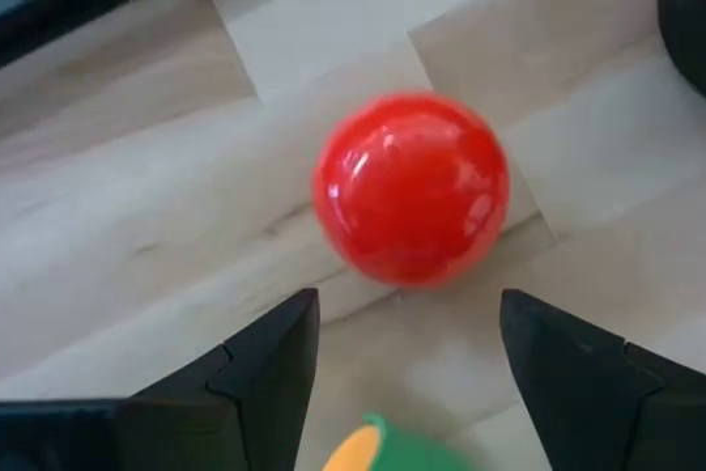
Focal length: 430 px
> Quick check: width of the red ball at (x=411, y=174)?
Roughly 0.053 metres
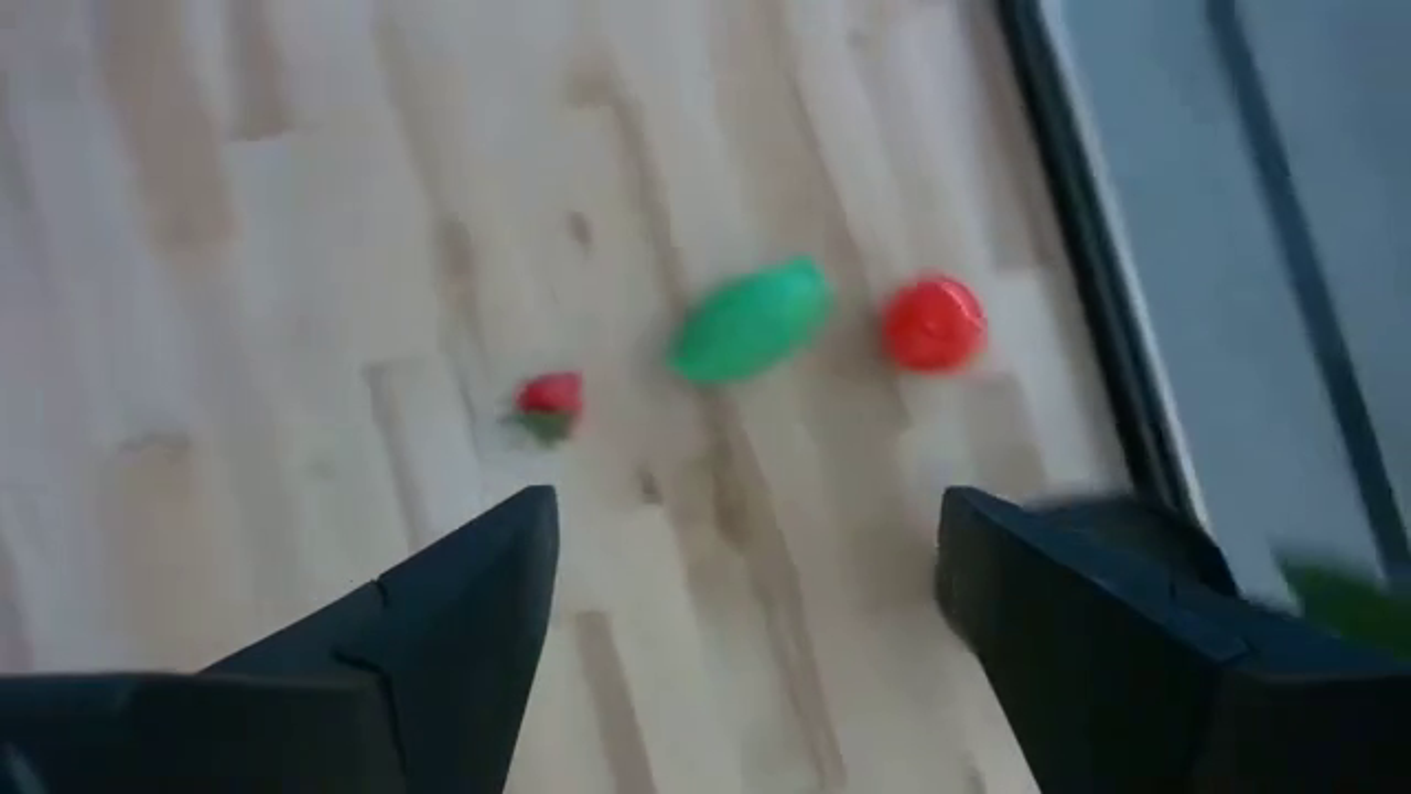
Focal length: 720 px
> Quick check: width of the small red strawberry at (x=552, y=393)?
Roughly 0.033 metres
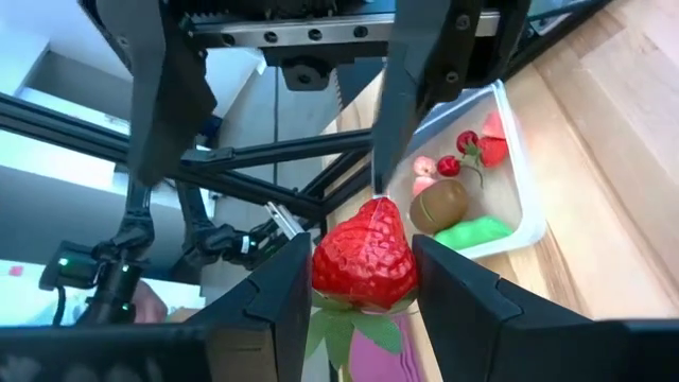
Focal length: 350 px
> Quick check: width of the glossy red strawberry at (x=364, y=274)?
Roughly 0.028 metres
